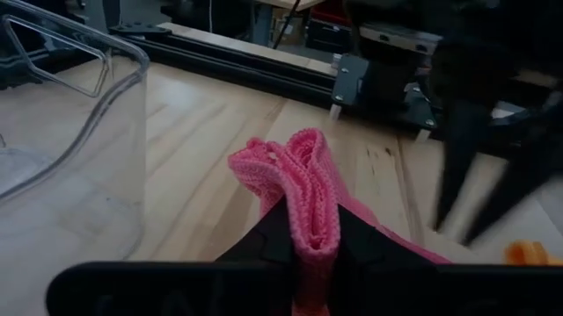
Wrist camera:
Input: Check: the wooden table near (x=211, y=150) nearer than 12 cm to camera? Return a boolean.
Output: False
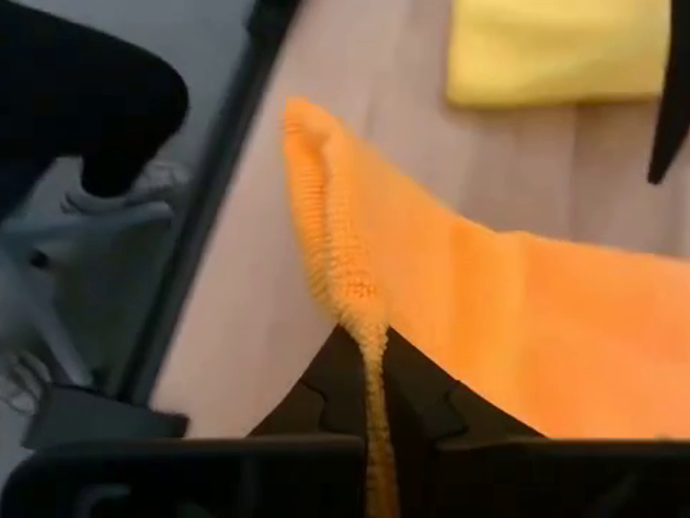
Input: Check: point (x=227, y=110) nearer than 30 cm to camera? Return a boolean.
Output: True
